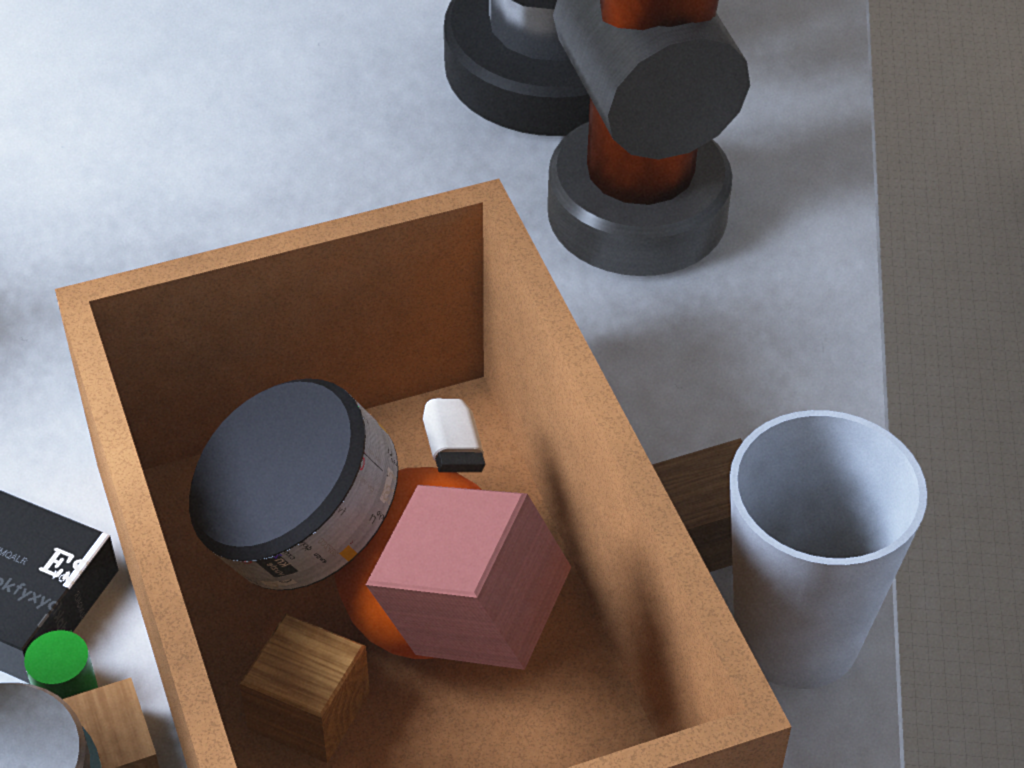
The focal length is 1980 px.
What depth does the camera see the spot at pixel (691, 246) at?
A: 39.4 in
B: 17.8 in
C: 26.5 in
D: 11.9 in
A: 39.4 in
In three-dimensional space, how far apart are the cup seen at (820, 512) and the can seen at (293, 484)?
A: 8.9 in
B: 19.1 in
A: 8.9 in
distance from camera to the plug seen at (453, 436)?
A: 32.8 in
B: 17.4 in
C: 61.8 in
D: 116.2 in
A: 32.8 in
